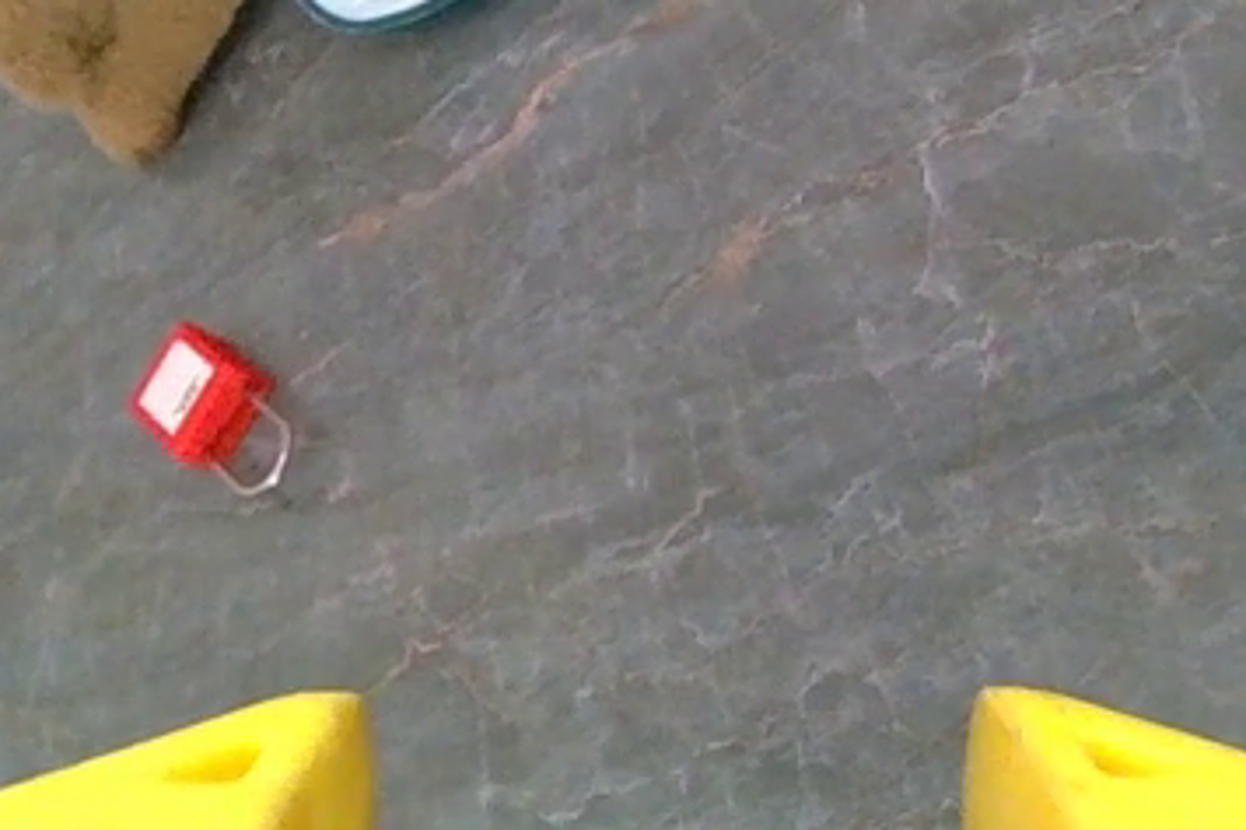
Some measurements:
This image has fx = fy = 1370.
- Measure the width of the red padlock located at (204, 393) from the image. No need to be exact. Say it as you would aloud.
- Forty-one millimetres
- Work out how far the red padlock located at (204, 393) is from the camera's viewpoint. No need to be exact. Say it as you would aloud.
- Four hundred eighty millimetres
